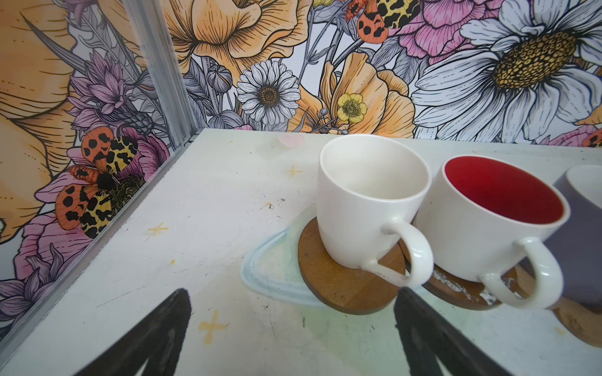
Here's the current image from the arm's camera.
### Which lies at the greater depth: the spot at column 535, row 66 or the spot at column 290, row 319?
The spot at column 535, row 66.

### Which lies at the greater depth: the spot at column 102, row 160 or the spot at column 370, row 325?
The spot at column 102, row 160.

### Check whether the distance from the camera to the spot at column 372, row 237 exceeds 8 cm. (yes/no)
Yes.

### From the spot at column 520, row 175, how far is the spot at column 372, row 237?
16.0 cm.

